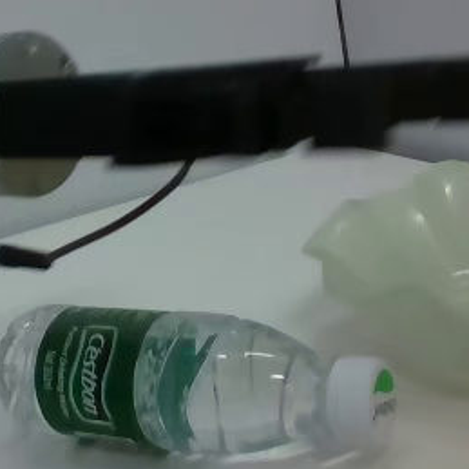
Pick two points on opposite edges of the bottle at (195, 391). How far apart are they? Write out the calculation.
True span ≈ 5.9 cm
Edges: (193, 455), (199, 314)
Span in pixels = √((199 − 193)² + (455 − 314)²) = 141 px
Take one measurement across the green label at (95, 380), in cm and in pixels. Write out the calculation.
True span ≈ 5.6 cm
Edges: (92, 435), (101, 309)
Span in pixels = √((101 − 92)² + (435 − 309)²) = 126 px
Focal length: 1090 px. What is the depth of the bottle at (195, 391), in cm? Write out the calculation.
Depth = focal length × true span ÷ span in pixels = 1090 × 5.9 ÷ 141 = 45.6 cm
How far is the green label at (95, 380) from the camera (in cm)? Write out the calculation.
Depth = focal length × true span ÷ span in pixels = 1090 × 5.6 ÷ 126 = 48.4 cm
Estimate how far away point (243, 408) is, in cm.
44.0
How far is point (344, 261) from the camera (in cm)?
52.6
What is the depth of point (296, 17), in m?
0.928
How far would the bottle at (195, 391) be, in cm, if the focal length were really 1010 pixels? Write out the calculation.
Depth = focal length × true span ÷ span in pixels = 1010 × 5.9 ÷ 141 = 42.3 cm
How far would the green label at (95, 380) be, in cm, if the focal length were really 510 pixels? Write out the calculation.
Depth = focal length × true span ÷ span in pixels = 510 × 5.6 ÷ 126 = 22.7 cm
